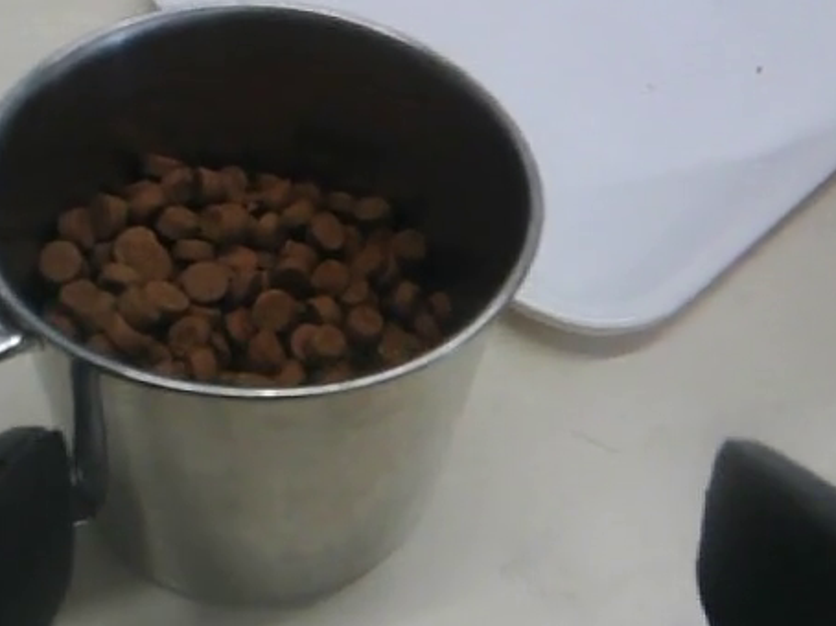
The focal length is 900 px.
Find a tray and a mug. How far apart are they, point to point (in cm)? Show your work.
Tray: at (693, 57), depth ≈ 29.8 cm
Mug: at (264, 496), depth ≈ 13.4 cm
Gap across the image ≈ 15.8 cm
Depth gap = 29.8 - 13.4 = 16.4 cm
Straight-line distance = √(gap across the image² + depth gap²) = √(15.8² + 16.4²) = 22.8 cm
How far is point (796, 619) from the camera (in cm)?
9.8
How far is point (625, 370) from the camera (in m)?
0.217
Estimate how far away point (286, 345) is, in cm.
16.1
